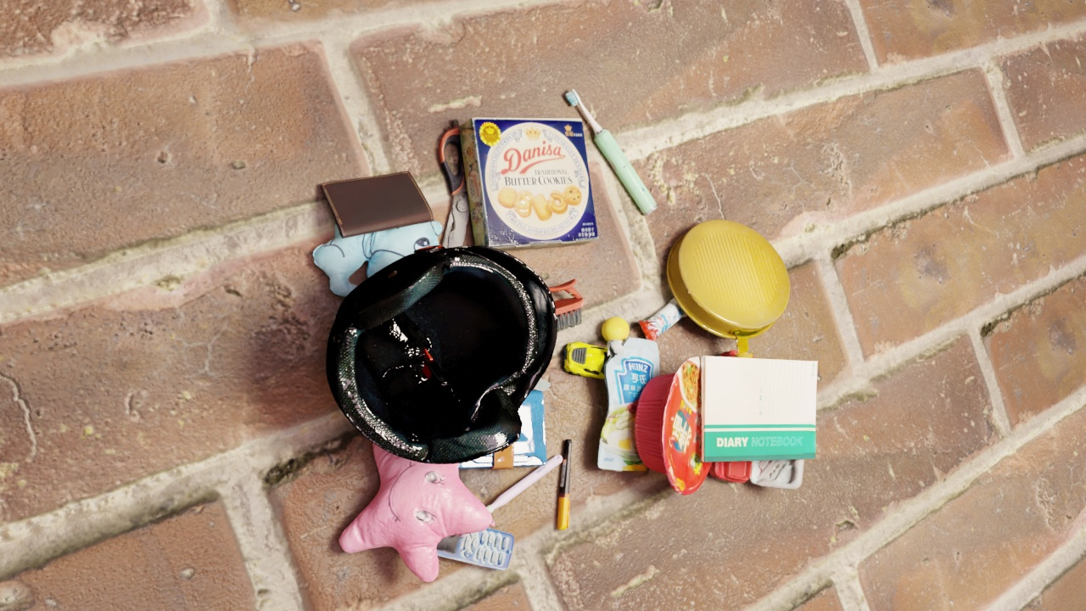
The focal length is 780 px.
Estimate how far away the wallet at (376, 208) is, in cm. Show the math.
Edges: (331, 210), (422, 193)
True size: about 12.0 cm
Apparent size = sqrt((422 - 331)^2 + (210 - 193)^2) = 93 px
Distance = focal length * true size / apparent size = 780 * 12.0 / 93 = 100.6 cm
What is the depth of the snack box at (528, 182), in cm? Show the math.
Edges: (465, 182), (591, 182)
True size: about 17.7 cm
Apparent size = 591 - 465 = 126 px
Distance = focal length * true size / apparent size = 780 * 17.7 / 126 = 109.6 cm
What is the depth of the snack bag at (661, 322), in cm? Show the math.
Edges: (643, 333), (680, 308)
True size: about 6.9 cm
Apparent size = sqrt((680 - 643)^2 + (333 - 308)^2) = 45 px
Distance = focal length * true size / apparent size = 780 * 6.9 / 45 = 119.6 cm
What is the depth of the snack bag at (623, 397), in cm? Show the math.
Edges: (634, 337), (624, 471)
True size: about 19.3 cm
Apparent size = sqrt((634 - 624)^2 + (471 - 337)^2) = 134 px
Distance = focal length * true size / apparent size = 780 * 19.3 / 134 = 112.3 cm
